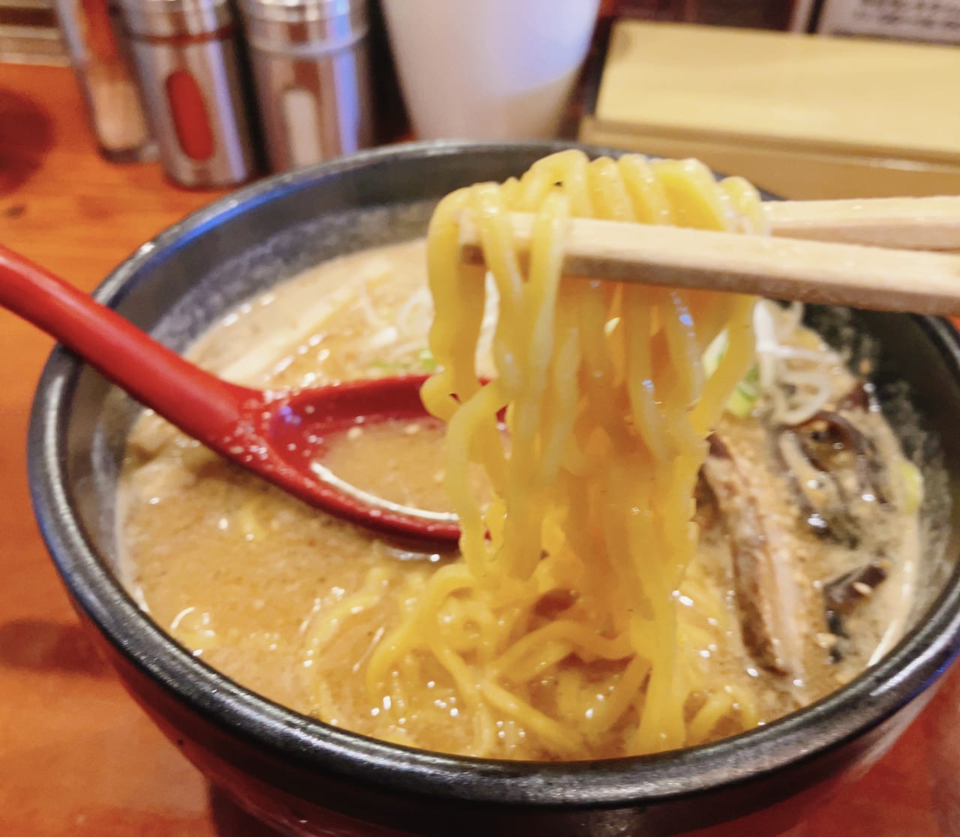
* **distance from camera to the red label on shaker at (189, 115):** 0.435 m
* **the point at (802, 435) depth from viewpoint:** 0.328 m
* **the point at (584, 478) observed depth:** 0.246 m
